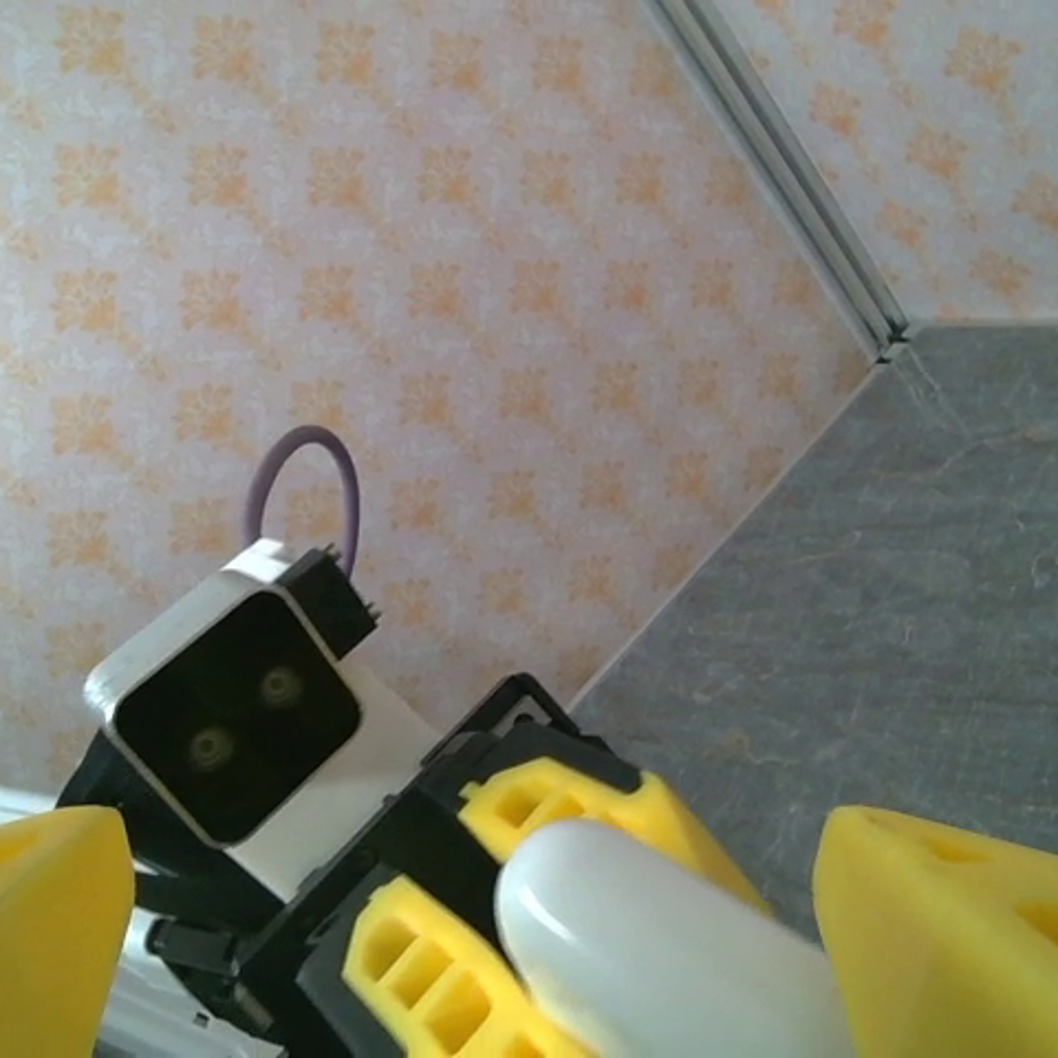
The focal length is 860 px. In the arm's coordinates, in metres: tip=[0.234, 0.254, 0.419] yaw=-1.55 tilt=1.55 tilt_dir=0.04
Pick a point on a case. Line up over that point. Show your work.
Case: at (660, 937)
Going straight down, the gripper lands at: (615, 966)
Gap right in the picture ≈ 0.005 m
Gap up in the picture ≈ 0.002 m
Picture right, in the arm's axes = (cos(yaw), sin(yaw)) = (cos(-1.55), sin(-1.55)) = (0.021, -1.000)
Picture up, in the arm's axes = (-sin(yaw), cos(yaw)) = (1.000, 0.021)
Move = gap right × picture right + gap up × picture up = 0.005 × (0.021, -1.000) + 0.002 × (1.000, 0.021) = (0.002, -0.005) m
New position = tip + move = (0.234, 0.254) + (0.002, -0.005) = (0.236, 0.249) m
Distance to move = √(0.002² + (-0.005)²) = 0.005 m
Already lined up (within 0.02 m)? 0.005 < 0.02, so yes
